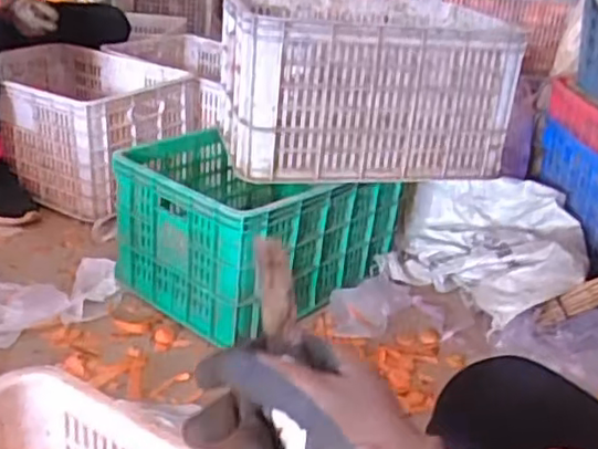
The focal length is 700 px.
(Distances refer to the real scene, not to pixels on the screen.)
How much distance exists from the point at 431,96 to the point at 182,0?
1.824 metres

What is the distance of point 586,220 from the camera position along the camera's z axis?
1436mm

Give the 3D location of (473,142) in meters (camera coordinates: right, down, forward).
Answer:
(0.316, -0.149, 1.247)

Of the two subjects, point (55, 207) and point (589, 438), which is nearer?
point (589, 438)

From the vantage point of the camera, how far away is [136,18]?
2236 millimetres

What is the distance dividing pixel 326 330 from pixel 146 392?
0.316 m

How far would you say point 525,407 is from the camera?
528 millimetres

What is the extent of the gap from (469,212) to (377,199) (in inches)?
11.70

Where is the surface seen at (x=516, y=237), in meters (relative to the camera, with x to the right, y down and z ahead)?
(0.436, 0.025, 1.388)

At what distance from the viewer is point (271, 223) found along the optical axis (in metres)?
1.118

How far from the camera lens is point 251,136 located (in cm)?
115.5

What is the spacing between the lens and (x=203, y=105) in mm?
1701

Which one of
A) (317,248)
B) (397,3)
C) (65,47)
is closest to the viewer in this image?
(317,248)

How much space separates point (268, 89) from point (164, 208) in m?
0.274

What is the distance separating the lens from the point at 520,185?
1.529 m

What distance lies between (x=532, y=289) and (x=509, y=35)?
1.471ft

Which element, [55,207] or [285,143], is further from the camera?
[55,207]

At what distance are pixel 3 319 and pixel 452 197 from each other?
3.021 feet

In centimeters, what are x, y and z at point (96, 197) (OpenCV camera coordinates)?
(-43.2, -6.0, 152.9)

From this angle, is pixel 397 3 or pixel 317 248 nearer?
pixel 317 248

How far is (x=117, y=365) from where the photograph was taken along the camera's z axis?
1.139 meters

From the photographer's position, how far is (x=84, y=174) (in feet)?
4.985

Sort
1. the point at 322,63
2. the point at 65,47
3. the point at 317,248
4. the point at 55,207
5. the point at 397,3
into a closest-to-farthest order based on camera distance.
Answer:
the point at 322,63 → the point at 317,248 → the point at 397,3 → the point at 55,207 → the point at 65,47
